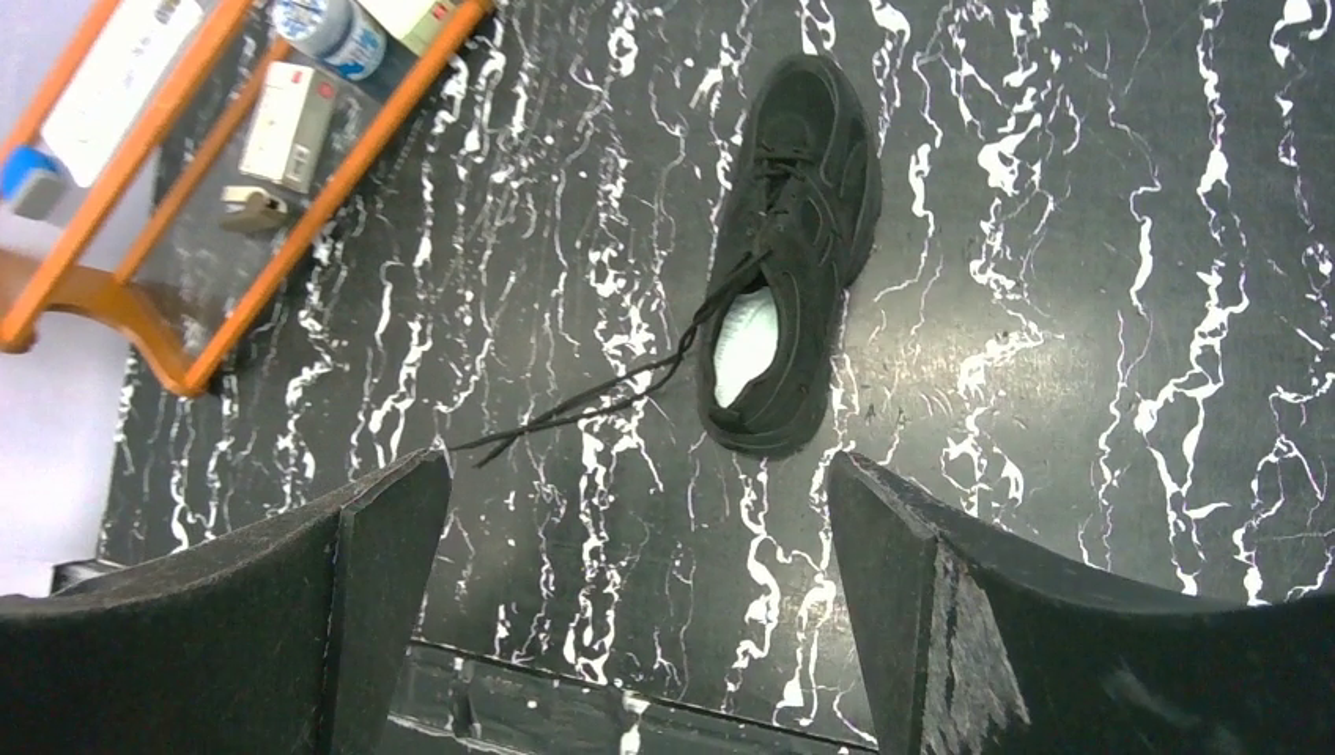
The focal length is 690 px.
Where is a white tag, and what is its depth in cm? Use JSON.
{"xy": [90, 114], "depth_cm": 55.6}
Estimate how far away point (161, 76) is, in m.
0.535
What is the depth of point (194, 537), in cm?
69.1
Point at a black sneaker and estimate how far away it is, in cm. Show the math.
Location: (803, 203)
Edges: (744, 451), (836, 67)
Size in the image = √((836 − 744)² + (451 − 67)²) = 395 px
Physical size ≈ 26.7 cm
Depth = focal length × physical size ÷ size in the image = 690 × 26.7 ÷ 395 = 46.6 cm
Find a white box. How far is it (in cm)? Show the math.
Location: (293, 110)
Edges: (272, 179), (308, 67)
Size in the image = √((308 − 272)² + (179 − 67)²) = 118 px
Physical size ≈ 10.9 cm
Depth = focal length × physical size ÷ size in the image = 690 × 10.9 ÷ 118 = 63.7 cm
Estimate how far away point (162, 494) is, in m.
0.712
